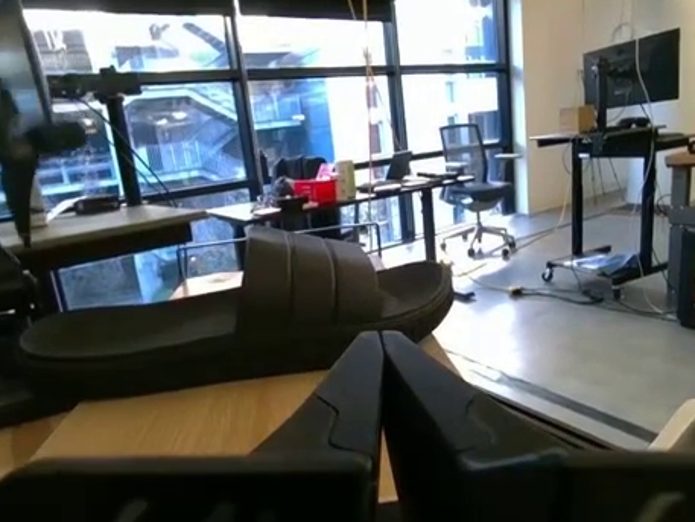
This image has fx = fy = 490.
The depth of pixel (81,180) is 3.0m.
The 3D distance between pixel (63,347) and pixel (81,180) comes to 3.2m.
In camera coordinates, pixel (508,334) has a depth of 2.7m.
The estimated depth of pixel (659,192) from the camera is 3.3m.
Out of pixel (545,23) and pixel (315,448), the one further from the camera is pixel (545,23).
